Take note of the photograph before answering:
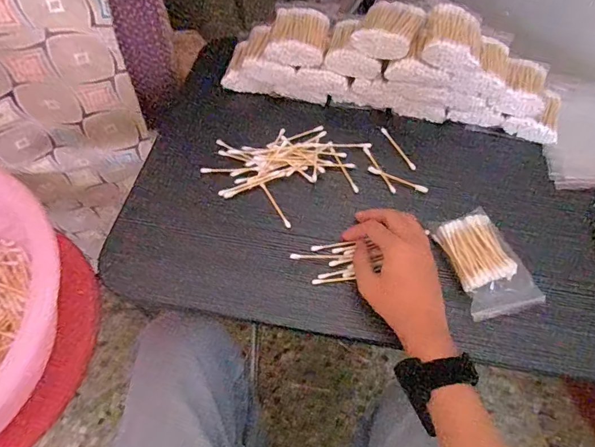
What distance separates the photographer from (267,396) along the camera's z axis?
82.8cm

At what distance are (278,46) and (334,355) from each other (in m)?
0.600

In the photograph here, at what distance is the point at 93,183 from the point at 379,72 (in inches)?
18.91

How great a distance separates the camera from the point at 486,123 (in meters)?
0.502

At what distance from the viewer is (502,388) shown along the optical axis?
80.1cm

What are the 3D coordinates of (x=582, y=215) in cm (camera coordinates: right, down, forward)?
(31.2, -0.9, 44.1)

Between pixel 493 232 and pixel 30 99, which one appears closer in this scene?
pixel 493 232

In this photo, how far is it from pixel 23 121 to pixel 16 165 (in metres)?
0.076

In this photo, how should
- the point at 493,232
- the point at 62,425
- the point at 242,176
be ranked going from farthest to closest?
1. the point at 62,425
2. the point at 242,176
3. the point at 493,232

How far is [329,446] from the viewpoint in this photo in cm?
79.0

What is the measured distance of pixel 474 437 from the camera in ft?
0.955

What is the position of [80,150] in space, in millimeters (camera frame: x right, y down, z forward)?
(-288, -97, 612)

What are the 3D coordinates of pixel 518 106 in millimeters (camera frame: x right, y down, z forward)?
(258, -137, 480)

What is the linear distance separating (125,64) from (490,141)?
44.3 cm

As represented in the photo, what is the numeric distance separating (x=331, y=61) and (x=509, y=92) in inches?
8.15

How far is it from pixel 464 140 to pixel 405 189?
0.110 metres

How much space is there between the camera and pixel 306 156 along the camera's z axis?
1.613 ft

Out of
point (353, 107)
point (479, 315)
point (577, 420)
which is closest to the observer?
point (479, 315)

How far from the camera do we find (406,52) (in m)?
0.447

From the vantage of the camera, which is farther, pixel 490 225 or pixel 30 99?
pixel 30 99

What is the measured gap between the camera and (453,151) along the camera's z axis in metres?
0.503

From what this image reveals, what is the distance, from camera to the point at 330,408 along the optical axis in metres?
0.819

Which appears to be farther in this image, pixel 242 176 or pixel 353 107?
pixel 353 107
